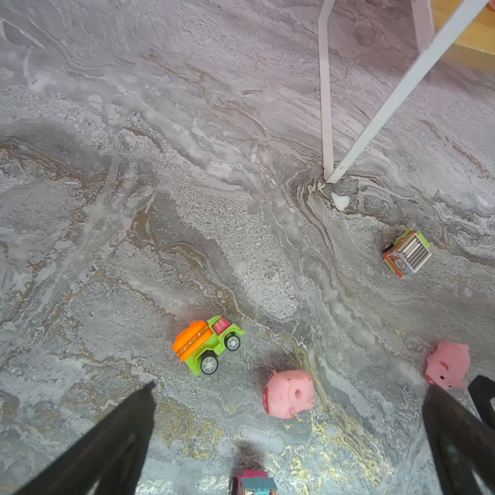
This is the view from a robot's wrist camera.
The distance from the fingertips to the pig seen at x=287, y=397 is 14 cm.
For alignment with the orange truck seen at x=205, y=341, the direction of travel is left.
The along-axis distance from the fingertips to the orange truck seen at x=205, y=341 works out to 10 cm.
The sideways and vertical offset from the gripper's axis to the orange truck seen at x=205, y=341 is 6 cm to the left and 7 cm down.
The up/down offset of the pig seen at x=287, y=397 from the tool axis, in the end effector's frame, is 11 cm down.
